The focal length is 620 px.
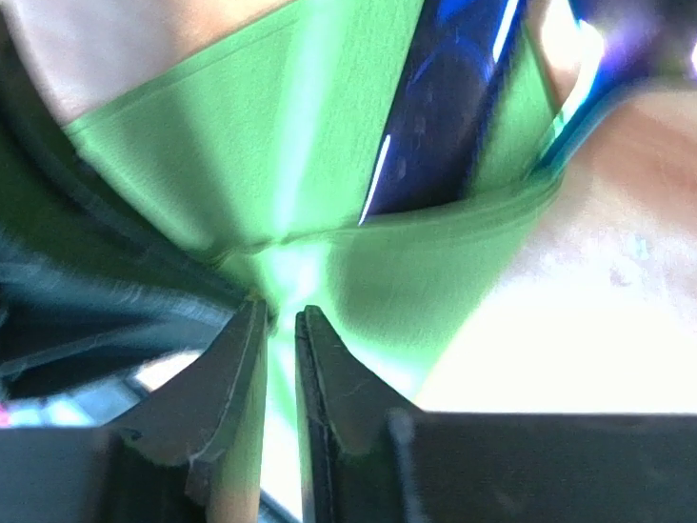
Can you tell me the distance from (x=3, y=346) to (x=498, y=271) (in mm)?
121

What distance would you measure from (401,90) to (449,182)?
0.020 metres

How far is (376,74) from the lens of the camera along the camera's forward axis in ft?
0.380

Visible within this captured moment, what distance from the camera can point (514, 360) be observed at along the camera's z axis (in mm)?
145

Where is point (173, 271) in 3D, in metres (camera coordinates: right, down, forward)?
(-0.046, 0.003, 0.159)

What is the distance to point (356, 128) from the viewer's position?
0.416ft

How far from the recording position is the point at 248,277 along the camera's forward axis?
0.586ft

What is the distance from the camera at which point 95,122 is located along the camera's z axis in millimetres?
181

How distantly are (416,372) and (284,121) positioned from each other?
0.242 ft

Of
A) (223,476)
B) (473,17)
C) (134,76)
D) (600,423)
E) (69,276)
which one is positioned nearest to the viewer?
(600,423)

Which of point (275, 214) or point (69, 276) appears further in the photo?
point (275, 214)

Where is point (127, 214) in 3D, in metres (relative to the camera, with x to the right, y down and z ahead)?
(-0.056, -0.012, 0.150)

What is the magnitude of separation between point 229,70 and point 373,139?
0.126ft

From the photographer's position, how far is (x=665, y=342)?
11.9 centimetres

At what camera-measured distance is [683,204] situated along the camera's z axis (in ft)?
0.330

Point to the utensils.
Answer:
(459, 59)

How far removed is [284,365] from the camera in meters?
0.200

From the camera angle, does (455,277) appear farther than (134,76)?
No
